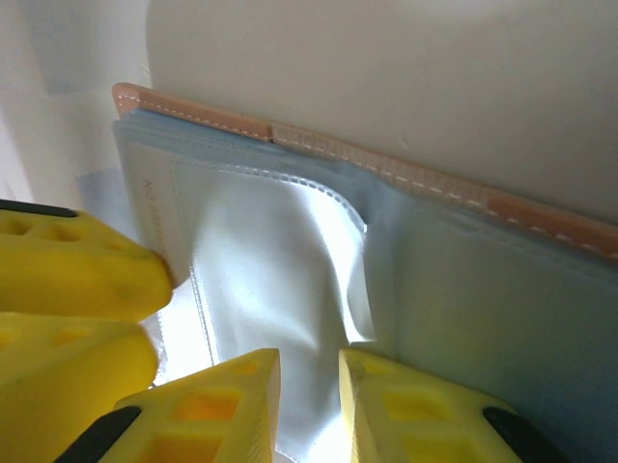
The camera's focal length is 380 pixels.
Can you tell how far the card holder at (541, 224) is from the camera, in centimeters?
5.1
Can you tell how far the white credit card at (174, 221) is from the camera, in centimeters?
10.3
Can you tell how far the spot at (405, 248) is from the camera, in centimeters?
6.5
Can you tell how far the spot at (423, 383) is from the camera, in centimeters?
7.2
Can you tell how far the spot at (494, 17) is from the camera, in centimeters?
4.6
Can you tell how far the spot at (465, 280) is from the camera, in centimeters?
6.1
